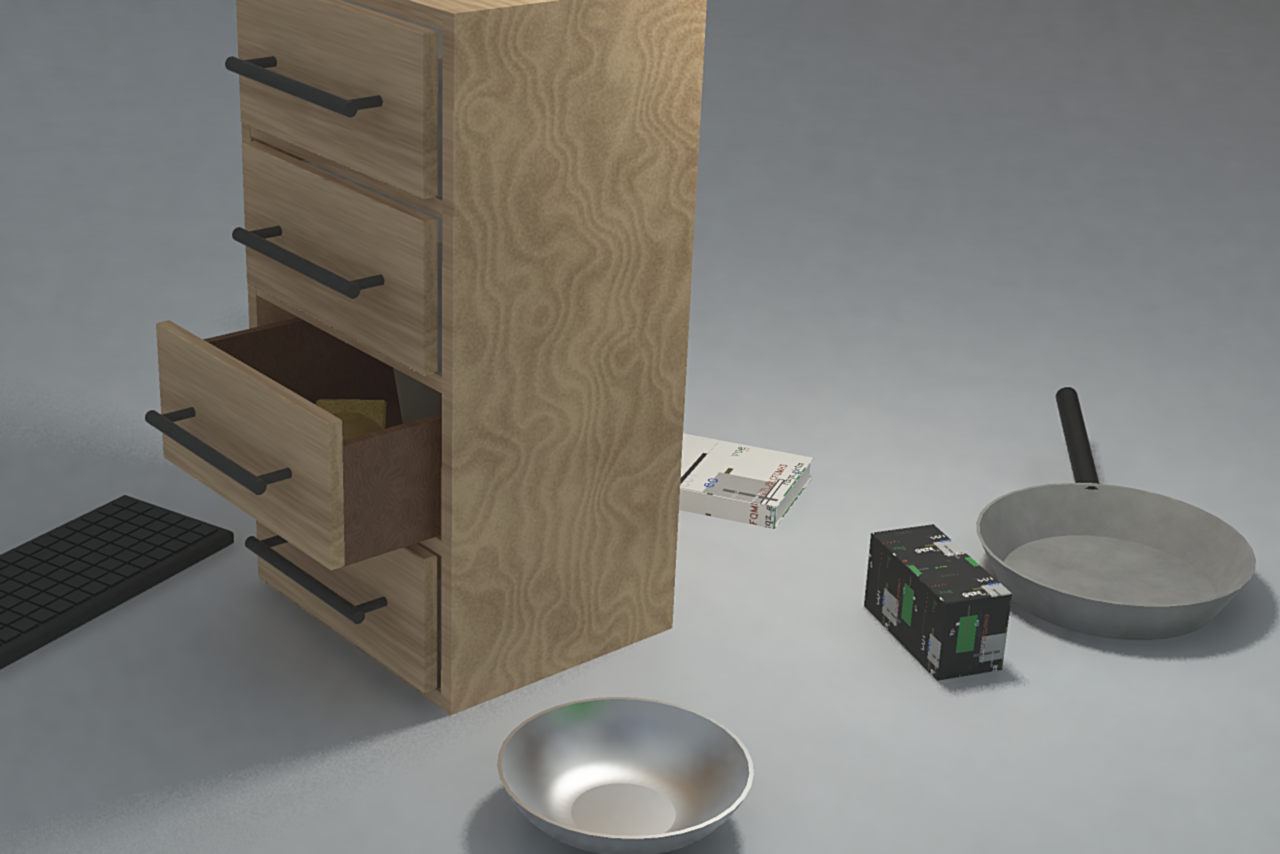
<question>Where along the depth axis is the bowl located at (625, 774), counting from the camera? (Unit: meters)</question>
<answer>1.4 m</answer>
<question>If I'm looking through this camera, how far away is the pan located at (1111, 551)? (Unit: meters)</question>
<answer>1.8 m</answer>
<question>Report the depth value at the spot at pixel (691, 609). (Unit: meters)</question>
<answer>1.7 m</answer>
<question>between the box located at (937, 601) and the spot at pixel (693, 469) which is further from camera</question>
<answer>the spot at pixel (693, 469)</answer>
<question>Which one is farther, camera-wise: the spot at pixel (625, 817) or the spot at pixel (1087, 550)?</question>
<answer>the spot at pixel (1087, 550)</answer>
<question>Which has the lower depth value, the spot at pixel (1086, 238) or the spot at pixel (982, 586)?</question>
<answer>the spot at pixel (982, 586)</answer>
